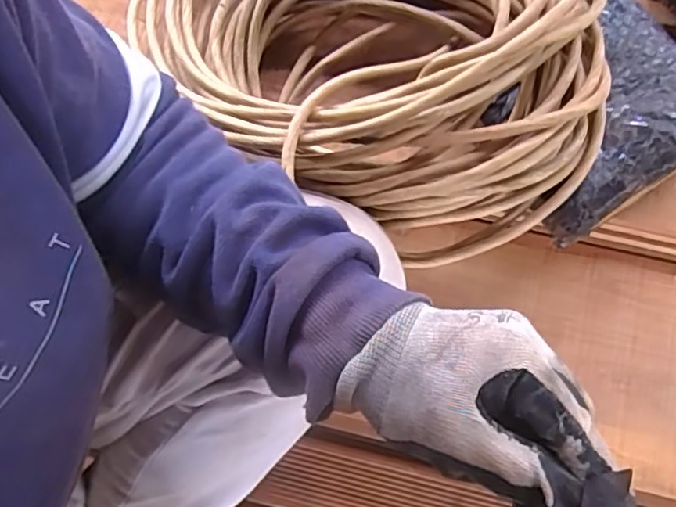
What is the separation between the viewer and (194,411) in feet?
1.407

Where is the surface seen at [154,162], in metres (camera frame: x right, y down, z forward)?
(-0.102, -0.053, 0.350)

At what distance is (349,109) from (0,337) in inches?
9.78

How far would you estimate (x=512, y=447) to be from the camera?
252 mm

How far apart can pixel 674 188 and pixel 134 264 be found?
42.9 centimetres

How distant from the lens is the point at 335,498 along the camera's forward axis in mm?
605

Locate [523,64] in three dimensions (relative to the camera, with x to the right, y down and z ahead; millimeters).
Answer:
(128, -131, 389)

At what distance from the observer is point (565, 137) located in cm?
38.9

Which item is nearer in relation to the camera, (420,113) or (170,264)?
(170,264)

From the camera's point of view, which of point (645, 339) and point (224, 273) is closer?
point (224, 273)

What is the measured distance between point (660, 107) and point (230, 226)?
0.337 m

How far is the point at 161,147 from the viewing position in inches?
13.87

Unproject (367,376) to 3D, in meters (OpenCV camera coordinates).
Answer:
(0.015, 0.056, 0.275)

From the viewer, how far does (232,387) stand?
0.405m

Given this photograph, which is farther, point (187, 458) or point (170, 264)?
point (187, 458)

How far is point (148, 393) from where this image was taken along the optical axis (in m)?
0.422

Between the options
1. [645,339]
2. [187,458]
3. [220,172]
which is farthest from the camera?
[645,339]

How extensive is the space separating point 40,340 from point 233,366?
138mm

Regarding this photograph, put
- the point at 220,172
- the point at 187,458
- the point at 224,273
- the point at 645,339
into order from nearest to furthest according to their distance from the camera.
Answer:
the point at 224,273, the point at 220,172, the point at 187,458, the point at 645,339

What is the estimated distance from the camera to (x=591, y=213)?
0.424 m

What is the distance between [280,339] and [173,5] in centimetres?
37.5

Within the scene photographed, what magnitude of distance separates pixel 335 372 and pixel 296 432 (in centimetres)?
19.9

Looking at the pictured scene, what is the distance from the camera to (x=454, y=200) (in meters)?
0.425
